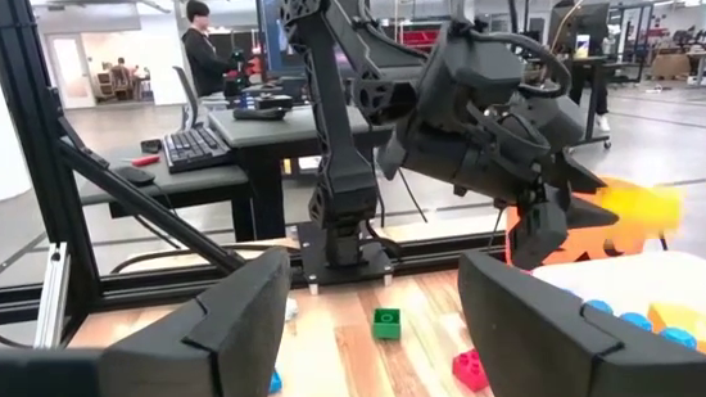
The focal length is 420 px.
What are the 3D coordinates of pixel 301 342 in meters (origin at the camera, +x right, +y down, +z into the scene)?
(-0.061, 0.168, 0.486)

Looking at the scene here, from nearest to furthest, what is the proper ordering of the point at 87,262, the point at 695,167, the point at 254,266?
the point at 254,266
the point at 87,262
the point at 695,167

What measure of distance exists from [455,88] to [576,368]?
0.930ft

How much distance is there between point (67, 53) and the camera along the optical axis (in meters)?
4.664

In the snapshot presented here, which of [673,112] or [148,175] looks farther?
[673,112]

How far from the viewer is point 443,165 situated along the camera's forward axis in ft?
1.225

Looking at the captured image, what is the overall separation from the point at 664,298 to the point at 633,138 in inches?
203.84

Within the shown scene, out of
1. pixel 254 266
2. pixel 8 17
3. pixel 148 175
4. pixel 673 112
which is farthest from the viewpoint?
pixel 673 112

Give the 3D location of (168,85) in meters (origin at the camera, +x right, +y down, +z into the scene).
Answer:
(-2.264, -1.387, 5.001)

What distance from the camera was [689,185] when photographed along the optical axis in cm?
341.4

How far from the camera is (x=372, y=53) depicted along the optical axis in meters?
0.435

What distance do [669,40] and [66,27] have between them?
745.7 cm

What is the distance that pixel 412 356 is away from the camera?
45.9 cm

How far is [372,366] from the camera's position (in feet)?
1.461

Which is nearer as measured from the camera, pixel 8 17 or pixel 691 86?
pixel 8 17

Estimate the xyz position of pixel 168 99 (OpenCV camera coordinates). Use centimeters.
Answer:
(-227.9, -122.2, 503.7)

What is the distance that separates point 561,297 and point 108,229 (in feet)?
10.541

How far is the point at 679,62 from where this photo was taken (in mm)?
5589

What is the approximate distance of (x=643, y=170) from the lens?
12.318ft

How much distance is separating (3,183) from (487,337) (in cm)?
453.0

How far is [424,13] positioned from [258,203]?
14.779 feet

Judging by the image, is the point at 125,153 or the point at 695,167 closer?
the point at 125,153

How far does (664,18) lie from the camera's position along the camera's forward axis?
17.943 feet
